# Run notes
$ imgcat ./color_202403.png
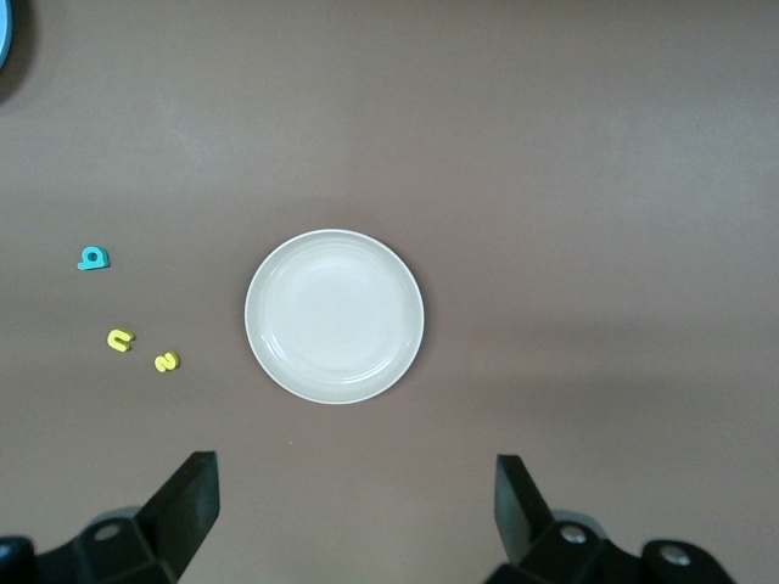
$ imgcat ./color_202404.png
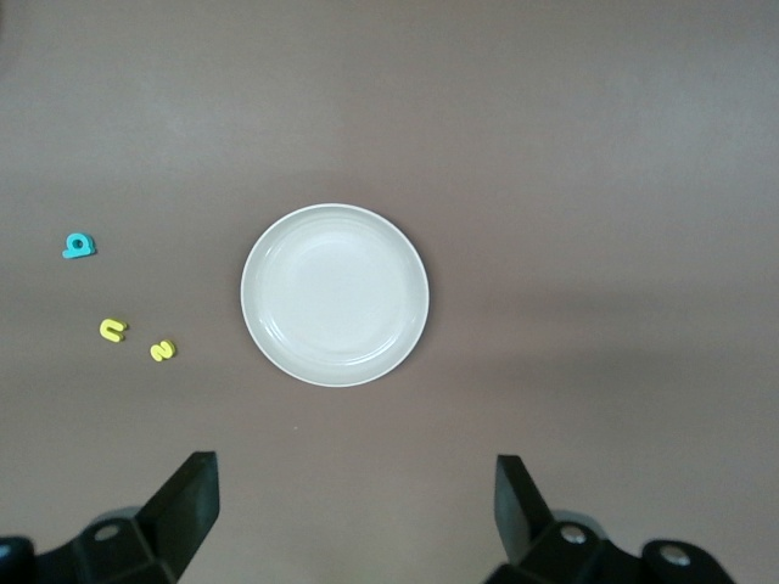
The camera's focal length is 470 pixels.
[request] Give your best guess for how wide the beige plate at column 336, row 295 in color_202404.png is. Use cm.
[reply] approximately 19.9cm
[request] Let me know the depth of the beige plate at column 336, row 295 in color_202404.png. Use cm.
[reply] approximately 51.7cm
